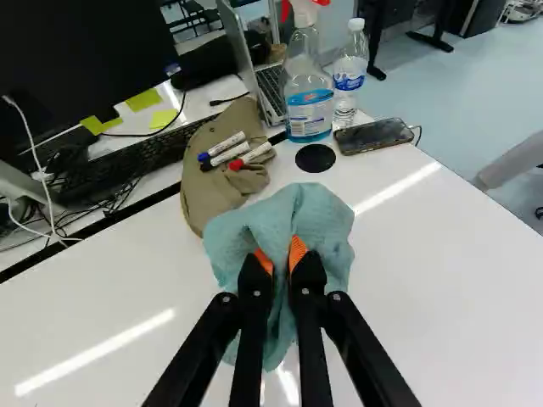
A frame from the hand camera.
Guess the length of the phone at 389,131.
164 mm

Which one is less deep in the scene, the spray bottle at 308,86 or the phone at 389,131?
the spray bottle

